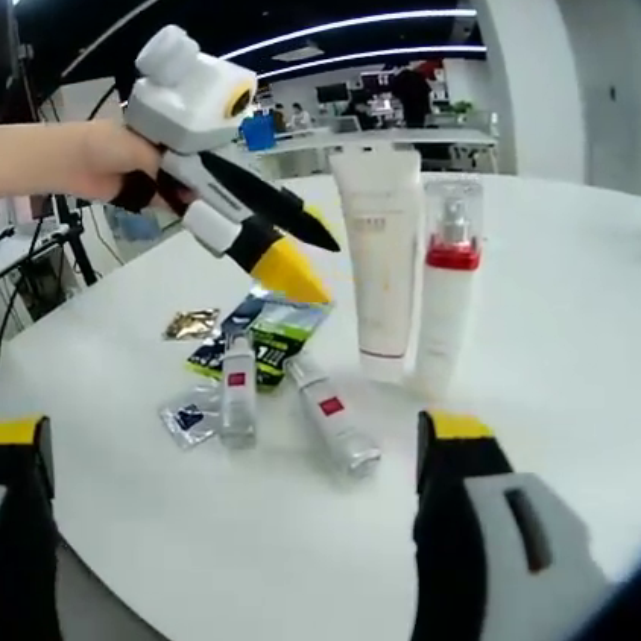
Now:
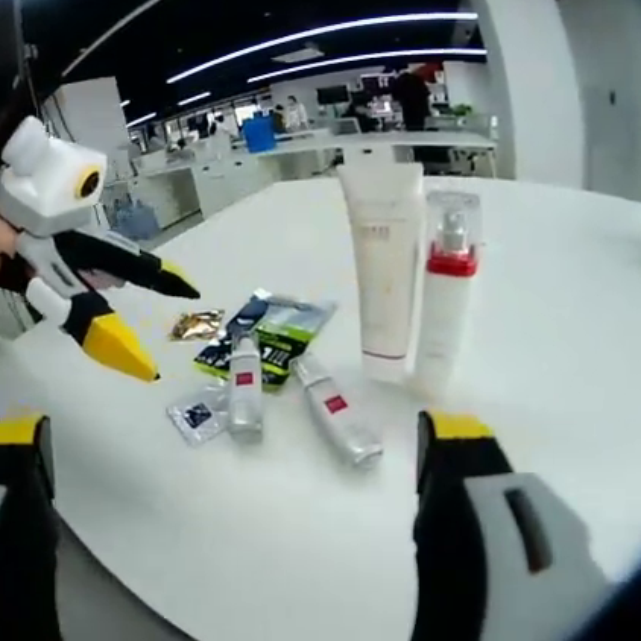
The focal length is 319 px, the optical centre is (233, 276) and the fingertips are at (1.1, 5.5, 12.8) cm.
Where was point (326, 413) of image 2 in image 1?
[321, 416]
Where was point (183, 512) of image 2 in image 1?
[172, 518]
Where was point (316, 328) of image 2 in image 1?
[313, 327]
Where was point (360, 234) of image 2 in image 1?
[355, 227]
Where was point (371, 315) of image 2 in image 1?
[369, 310]
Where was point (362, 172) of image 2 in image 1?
[356, 162]
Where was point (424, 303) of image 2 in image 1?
[424, 298]
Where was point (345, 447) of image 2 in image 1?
[341, 451]
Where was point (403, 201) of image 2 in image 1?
[399, 191]
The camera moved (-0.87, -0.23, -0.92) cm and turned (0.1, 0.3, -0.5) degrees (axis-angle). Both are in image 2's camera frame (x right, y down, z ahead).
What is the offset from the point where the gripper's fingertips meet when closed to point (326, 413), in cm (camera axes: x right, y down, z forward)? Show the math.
Same point in image 1: (321, 416)
Lens distortion: too large to triangulate
Estimated depth ≈ 21.0 cm
Right of the camera ≈ 6.7 cm
Down from the camera ≈ 10.0 cm
From the fingertips = (right, down, depth) - fingertips = (6.7, 10.0, 21.0) - (1.1, 5.5, 12.8) = (5.6, 4.5, 8.2) cm
If I closed now, would that point be between the fingertips? no
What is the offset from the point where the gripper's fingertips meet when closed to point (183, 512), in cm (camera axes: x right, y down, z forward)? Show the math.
Same point in image 1: (172, 518)
Lens distortion: too large to triangulate
Estimated depth ≈ 18.3 cm
Right of the camera ≈ -3.7 cm
Down from the camera ≈ 17.2 cm
From the fingertips = (right, down, depth) - fingertips = (-3.7, 17.2, 18.3) - (1.1, 5.5, 12.8) = (-4.8, 11.7, 5.5) cm
If I closed now, would that point be between the fingertips? no
